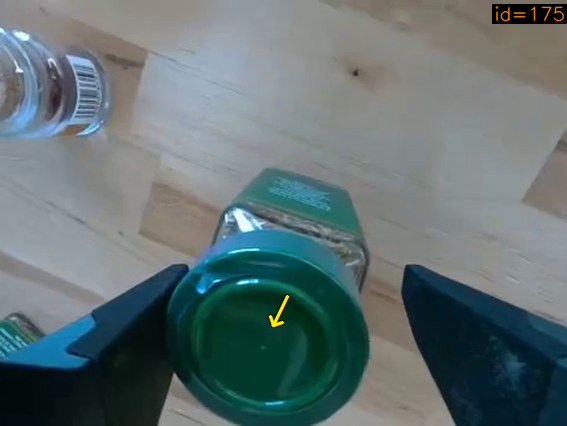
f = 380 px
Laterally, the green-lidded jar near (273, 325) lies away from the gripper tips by 8 millimeters left.
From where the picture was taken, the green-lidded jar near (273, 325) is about 78 millimeters away.
